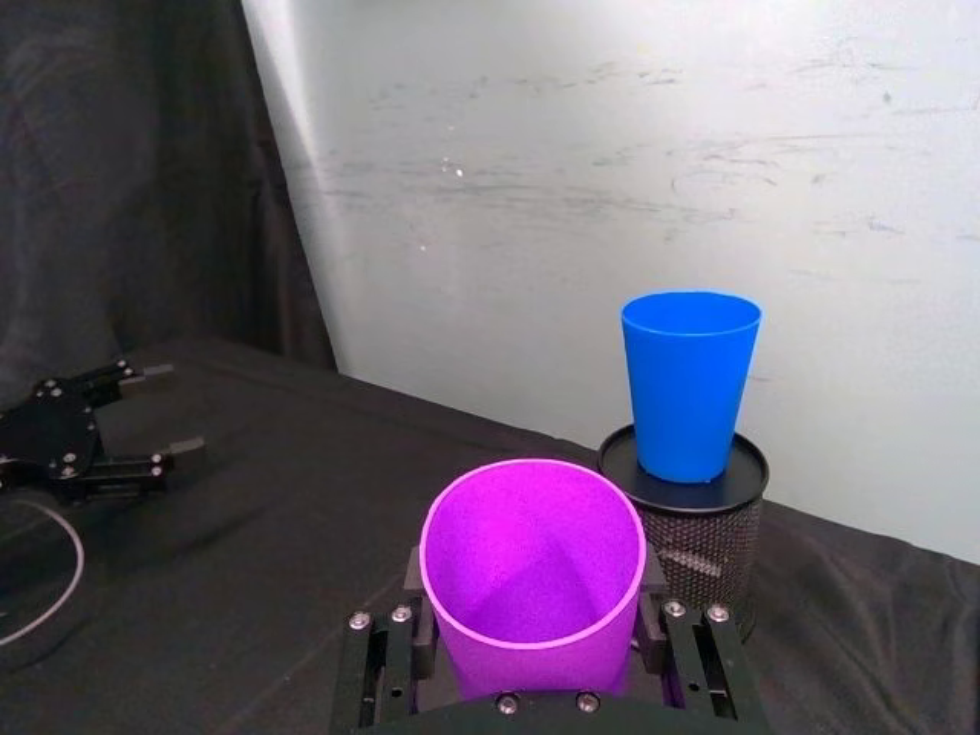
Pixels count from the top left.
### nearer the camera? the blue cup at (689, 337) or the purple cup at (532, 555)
The purple cup.

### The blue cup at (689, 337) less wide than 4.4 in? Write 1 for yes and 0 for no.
1

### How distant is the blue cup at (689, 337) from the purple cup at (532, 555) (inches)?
5.2 in.

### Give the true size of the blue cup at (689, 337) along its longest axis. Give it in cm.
10.0 cm.

